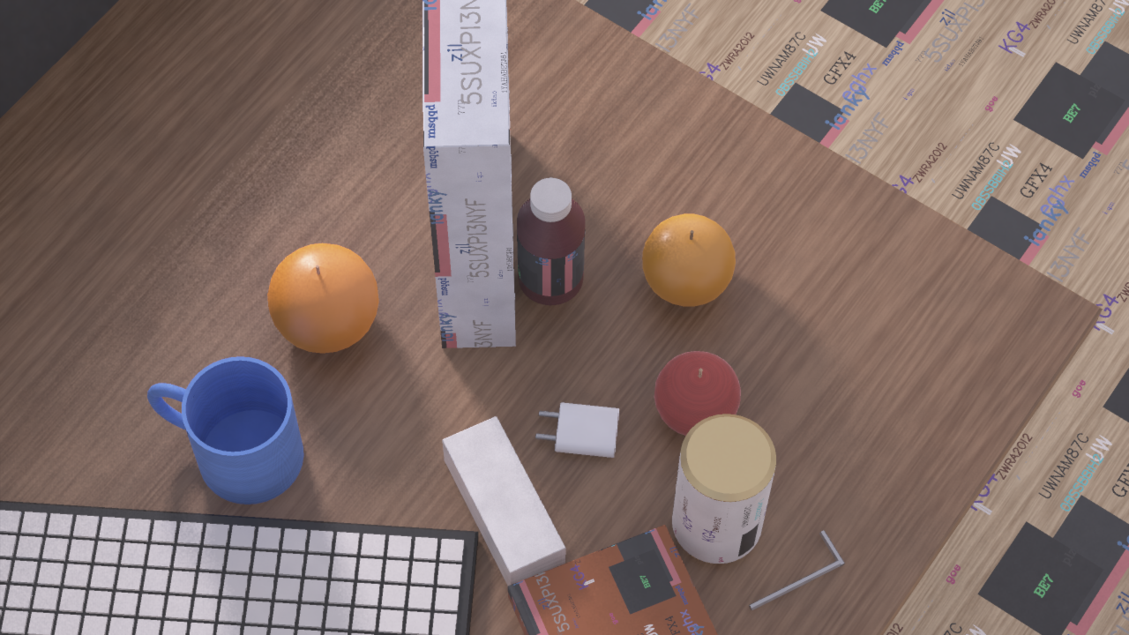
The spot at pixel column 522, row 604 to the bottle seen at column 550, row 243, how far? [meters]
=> 0.27
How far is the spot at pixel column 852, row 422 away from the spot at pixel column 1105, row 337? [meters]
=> 1.12
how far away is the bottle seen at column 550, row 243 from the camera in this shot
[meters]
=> 1.61
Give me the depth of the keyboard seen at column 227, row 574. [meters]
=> 1.56
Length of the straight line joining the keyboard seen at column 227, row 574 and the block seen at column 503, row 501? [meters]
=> 0.20
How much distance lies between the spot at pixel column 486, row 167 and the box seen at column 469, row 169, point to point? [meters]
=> 0.01
